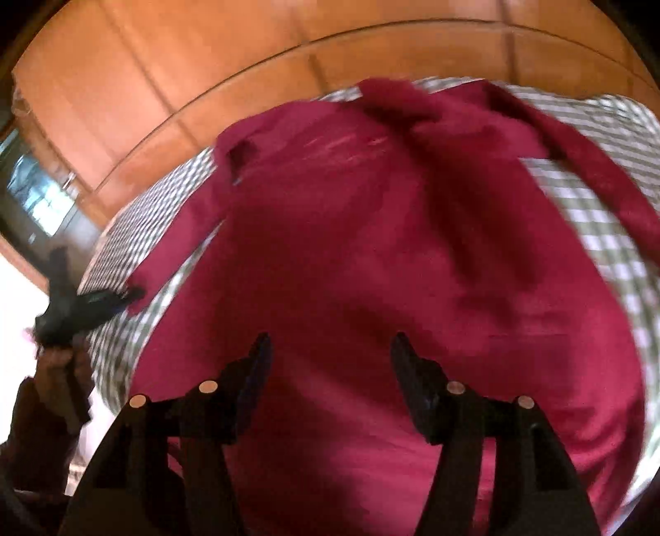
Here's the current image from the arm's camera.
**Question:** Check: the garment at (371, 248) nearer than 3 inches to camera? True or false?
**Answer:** False

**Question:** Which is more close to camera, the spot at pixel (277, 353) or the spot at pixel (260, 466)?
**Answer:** Measured from the camera, the closer of the spot at pixel (277, 353) and the spot at pixel (260, 466) is the spot at pixel (260, 466).

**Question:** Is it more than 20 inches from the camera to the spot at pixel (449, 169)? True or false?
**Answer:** False

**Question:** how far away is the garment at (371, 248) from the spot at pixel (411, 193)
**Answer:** The distance from the spot at pixel (411, 193) to the garment at (371, 248) is 2.5 inches.

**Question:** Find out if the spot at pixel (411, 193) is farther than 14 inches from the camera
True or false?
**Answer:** False

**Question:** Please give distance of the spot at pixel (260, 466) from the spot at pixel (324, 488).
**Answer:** The estimated distance from the spot at pixel (324, 488) to the spot at pixel (260, 466) is 1.6 inches.

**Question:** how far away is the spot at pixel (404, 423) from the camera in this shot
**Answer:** The spot at pixel (404, 423) lies at roughly 4.3 inches from the camera.

